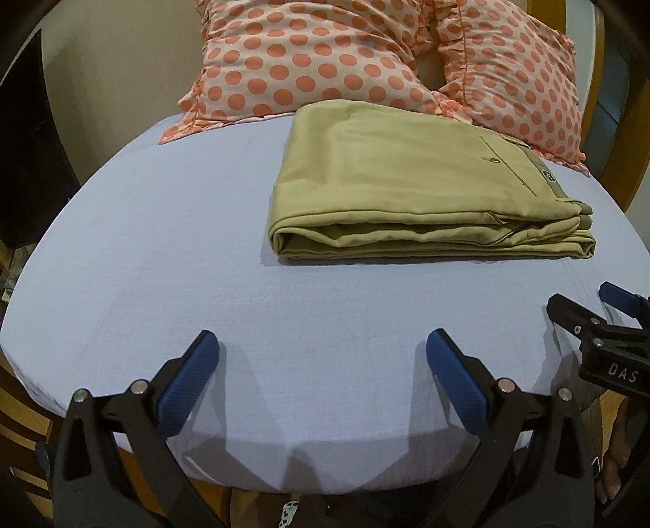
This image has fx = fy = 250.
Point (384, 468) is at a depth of 7.5 cm.
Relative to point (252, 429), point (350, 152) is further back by 11.6 cm.
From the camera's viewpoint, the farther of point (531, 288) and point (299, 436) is point (531, 288).
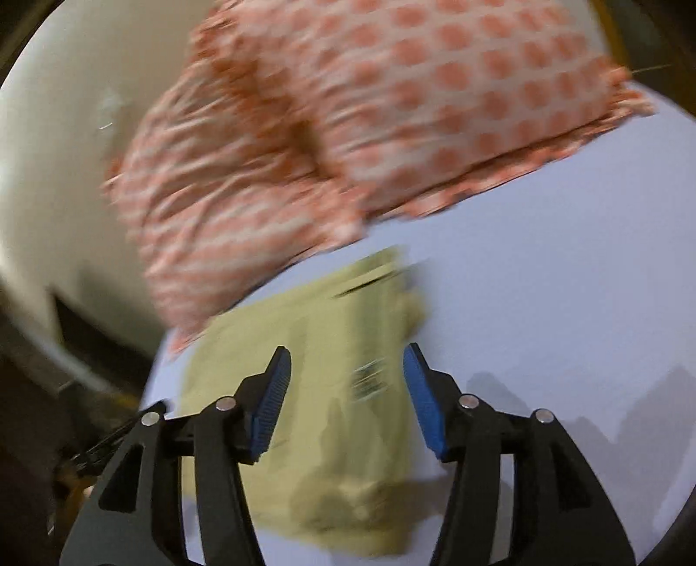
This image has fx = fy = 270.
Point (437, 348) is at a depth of 16.8 cm.
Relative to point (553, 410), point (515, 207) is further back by 9.0 cm.
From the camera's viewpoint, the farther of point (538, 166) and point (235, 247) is point (235, 247).
